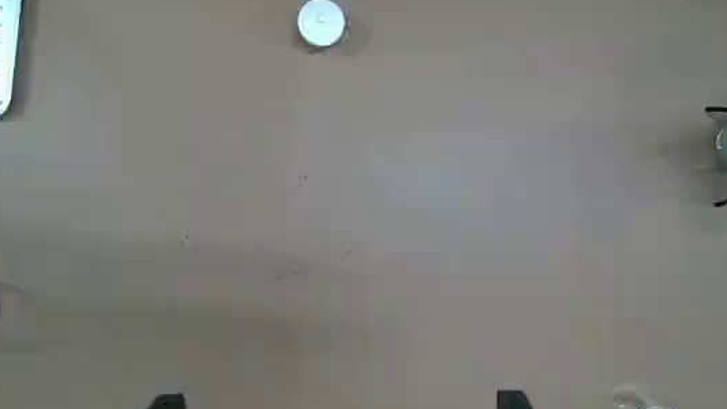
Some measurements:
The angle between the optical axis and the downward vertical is 1°.
